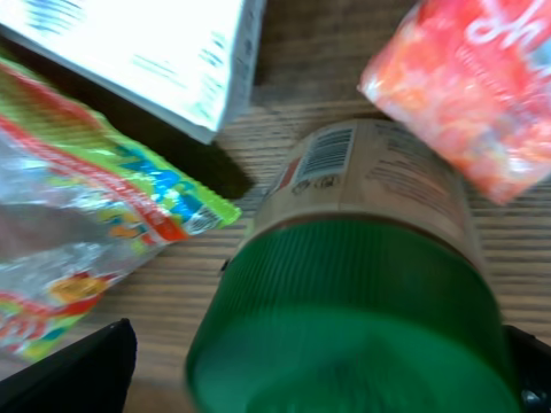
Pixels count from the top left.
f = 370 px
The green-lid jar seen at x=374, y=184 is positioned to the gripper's right.
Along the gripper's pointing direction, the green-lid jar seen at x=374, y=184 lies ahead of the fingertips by 0.2 in.
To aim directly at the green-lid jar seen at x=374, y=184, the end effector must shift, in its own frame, up.
